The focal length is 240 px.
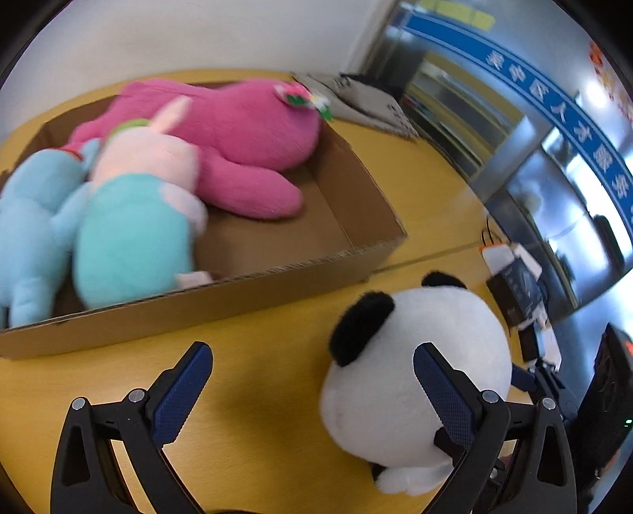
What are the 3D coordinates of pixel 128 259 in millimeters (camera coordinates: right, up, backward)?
(-107, 7, -112)

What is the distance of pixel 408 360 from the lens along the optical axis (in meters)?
0.125

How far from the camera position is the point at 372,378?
13.1 centimetres

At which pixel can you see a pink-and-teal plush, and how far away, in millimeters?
(138,222), 116 millimeters

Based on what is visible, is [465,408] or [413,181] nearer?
[465,408]

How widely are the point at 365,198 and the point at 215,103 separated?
0.200 m

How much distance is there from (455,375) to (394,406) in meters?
0.054

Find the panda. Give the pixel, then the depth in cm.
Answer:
(385, 402), 12.1 cm

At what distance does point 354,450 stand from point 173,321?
15.7 centimetres

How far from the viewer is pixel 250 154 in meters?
0.234

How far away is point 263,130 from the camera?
0.222 metres

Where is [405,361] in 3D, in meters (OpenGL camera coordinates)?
(0.053, -0.051, -0.126)

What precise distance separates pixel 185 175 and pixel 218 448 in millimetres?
214

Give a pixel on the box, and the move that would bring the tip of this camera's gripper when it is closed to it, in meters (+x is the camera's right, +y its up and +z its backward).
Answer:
[355, 190], offset (0.047, 0.125, -0.127)

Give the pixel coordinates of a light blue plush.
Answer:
[27, 222]

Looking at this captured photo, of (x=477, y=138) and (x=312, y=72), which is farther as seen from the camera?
(x=312, y=72)

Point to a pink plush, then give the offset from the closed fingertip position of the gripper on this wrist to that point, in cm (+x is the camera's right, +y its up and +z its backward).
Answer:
[245,131], offset (-7.2, 18.2, -8.8)

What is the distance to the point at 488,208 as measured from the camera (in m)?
0.556

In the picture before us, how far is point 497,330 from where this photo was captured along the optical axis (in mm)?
129

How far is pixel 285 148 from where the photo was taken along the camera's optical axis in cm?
24.3

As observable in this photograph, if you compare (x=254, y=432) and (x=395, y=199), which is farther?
(x=395, y=199)

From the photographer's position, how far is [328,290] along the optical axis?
0.240 m
